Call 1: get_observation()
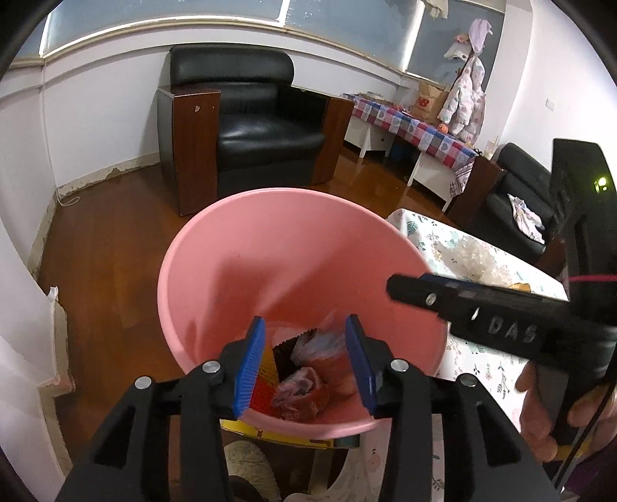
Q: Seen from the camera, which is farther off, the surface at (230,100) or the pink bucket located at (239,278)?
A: surface at (230,100)
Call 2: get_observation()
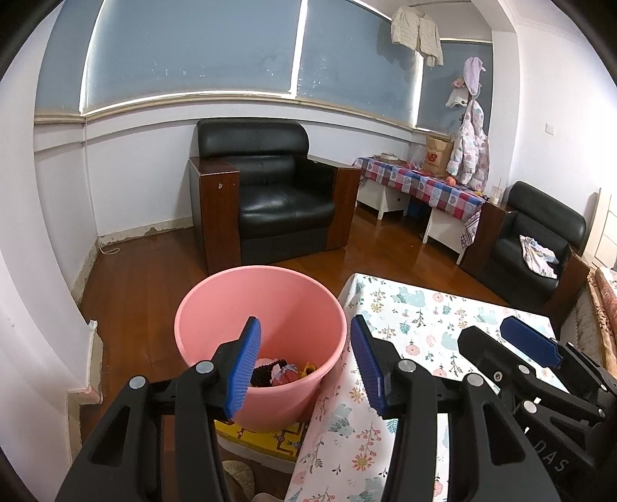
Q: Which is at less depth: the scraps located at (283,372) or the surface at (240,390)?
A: surface at (240,390)
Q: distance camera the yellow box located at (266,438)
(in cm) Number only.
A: 34.2
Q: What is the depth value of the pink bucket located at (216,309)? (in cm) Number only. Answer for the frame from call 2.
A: 35.9
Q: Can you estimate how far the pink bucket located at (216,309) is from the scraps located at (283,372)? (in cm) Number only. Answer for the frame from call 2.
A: 16.0
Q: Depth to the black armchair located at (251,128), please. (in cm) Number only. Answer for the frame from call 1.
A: 94.7
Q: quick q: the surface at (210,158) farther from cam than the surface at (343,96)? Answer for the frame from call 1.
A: no
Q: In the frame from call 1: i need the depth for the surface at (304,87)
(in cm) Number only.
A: 153.5
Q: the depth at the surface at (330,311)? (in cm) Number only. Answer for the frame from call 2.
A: 33.6
